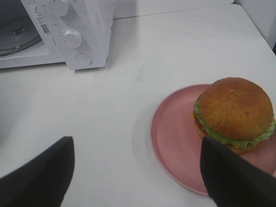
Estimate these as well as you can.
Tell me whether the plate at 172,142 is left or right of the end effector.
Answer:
right
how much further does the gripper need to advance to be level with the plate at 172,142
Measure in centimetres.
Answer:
22.4 cm
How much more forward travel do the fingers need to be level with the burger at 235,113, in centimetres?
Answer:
16.9 cm
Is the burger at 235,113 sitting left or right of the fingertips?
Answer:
right
